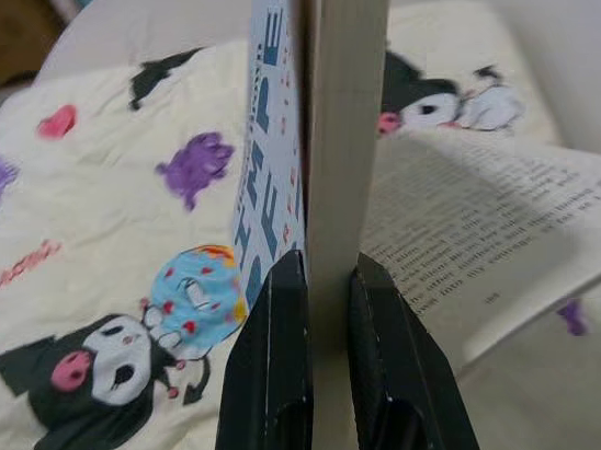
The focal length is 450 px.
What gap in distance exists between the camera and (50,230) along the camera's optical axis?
22.97 inches

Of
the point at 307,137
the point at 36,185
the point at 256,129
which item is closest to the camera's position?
the point at 307,137

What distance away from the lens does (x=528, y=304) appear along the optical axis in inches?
4.71

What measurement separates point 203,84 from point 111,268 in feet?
1.033

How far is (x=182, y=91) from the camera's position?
67.9 centimetres

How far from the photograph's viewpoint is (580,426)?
1.106 ft

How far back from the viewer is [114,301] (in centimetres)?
48.9

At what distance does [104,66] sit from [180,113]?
29.2 cm

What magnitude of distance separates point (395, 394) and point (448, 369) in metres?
0.012

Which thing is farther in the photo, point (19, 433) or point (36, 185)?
point (36, 185)

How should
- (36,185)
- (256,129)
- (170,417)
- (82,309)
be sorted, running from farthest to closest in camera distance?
(36,185) > (82,309) > (170,417) > (256,129)

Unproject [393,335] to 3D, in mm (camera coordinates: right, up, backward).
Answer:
(16, -19, -78)

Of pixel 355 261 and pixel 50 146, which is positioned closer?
pixel 355 261

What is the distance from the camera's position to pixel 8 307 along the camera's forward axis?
0.515 metres

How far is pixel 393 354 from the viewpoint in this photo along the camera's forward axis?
75 millimetres

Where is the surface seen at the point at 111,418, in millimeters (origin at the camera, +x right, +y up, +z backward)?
(-177, -181, -422)

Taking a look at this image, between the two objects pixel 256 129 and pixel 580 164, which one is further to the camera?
pixel 256 129

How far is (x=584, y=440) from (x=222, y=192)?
42.3 centimetres

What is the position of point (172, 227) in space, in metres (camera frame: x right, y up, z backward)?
(-0.157, -0.003, -0.547)

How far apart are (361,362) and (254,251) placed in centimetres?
11.3

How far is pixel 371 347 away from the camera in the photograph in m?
0.078

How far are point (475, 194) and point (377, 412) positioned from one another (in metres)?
0.120

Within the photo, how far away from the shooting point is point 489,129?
50.9 centimetres
